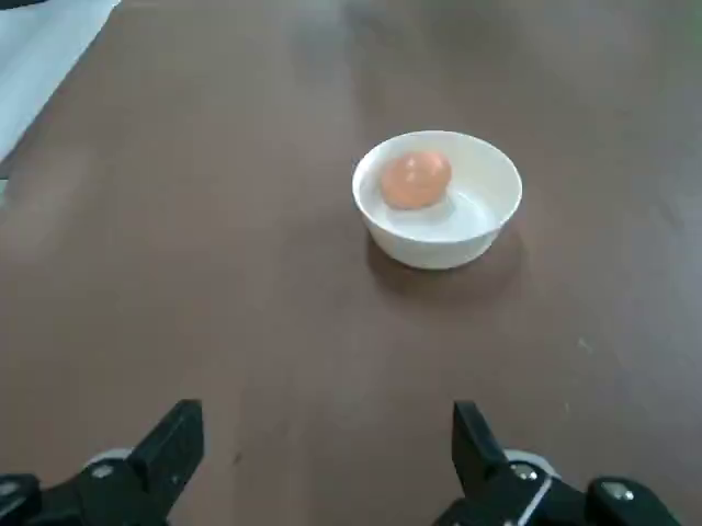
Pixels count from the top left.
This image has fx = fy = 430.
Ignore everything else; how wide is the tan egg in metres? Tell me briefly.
Maybe 0.055 m.
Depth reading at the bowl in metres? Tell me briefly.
About 0.343 m from the camera.
